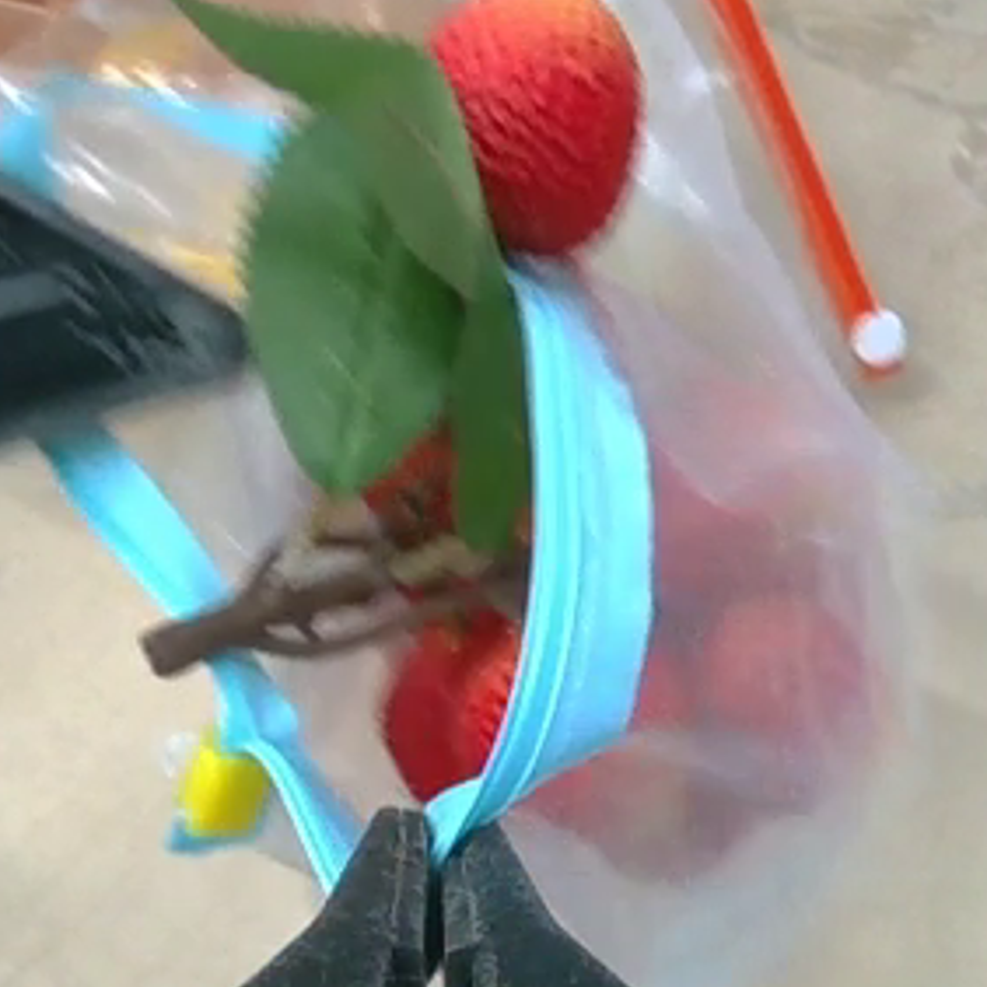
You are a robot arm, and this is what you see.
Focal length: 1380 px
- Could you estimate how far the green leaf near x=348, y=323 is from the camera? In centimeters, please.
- Approximately 19.8 cm
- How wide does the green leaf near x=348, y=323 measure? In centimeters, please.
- Approximately 2.8 cm
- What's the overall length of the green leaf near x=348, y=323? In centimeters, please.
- Approximately 4.0 cm
